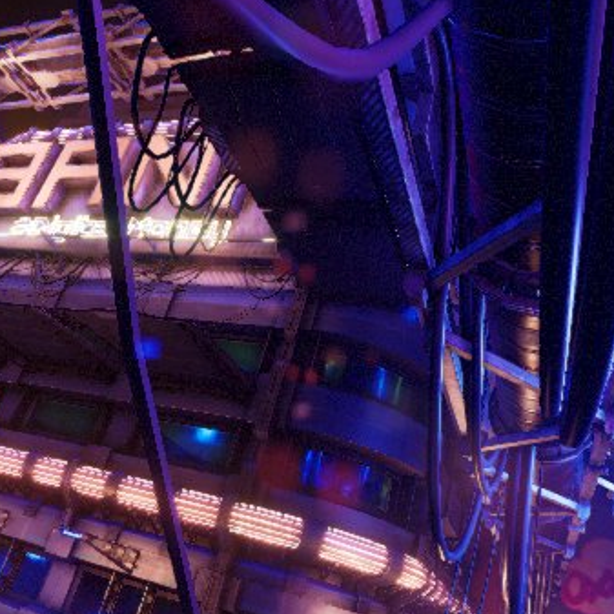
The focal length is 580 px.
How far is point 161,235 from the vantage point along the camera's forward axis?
64.8ft

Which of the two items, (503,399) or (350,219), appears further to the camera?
(350,219)

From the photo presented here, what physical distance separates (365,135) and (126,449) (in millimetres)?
15619

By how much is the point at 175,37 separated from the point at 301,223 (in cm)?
505

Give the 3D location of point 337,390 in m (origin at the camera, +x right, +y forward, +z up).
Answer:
(0.85, 16.29, -2.38)

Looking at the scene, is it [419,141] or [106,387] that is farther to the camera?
[106,387]

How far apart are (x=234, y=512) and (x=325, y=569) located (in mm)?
2730

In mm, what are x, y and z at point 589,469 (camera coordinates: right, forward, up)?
(4448, 9174, -2577)

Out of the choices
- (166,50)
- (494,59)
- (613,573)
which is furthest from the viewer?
(613,573)

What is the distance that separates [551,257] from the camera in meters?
2.14

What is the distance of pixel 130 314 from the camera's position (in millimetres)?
1062

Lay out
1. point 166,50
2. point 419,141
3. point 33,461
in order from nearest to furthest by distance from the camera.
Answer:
point 419,141 → point 166,50 → point 33,461

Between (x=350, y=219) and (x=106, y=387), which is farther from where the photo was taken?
(x=106, y=387)

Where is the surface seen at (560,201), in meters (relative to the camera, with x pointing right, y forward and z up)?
(0.82, 1.91, 0.34)

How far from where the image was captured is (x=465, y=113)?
440cm

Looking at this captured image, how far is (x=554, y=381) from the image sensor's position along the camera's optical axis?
3092 millimetres

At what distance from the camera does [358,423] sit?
1597 centimetres

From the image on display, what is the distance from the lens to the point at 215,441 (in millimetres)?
17231

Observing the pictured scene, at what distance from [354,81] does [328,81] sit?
0.80 ft

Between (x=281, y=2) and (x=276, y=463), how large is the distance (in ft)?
37.0

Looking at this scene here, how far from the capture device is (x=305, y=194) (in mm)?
13193

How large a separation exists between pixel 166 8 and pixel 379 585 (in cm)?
1424

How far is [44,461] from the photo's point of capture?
16.9 meters
